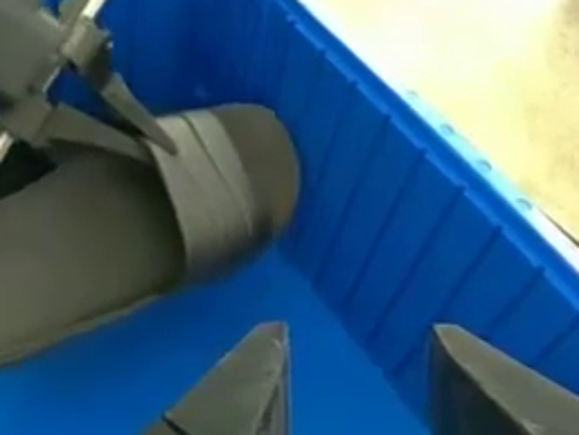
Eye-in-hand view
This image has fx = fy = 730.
Prompt: Which is further into the scene, pixel (246,23) or the black slide near (75,233)?
Response: pixel (246,23)

Prompt: For the log: distance between the black slide near (75,233) and pixel (521,39)? (in millimeters)
Response: 2296

Prompt: How far is pixel (345,89) from me, looking through this camera? (in millimeters)
Response: 464

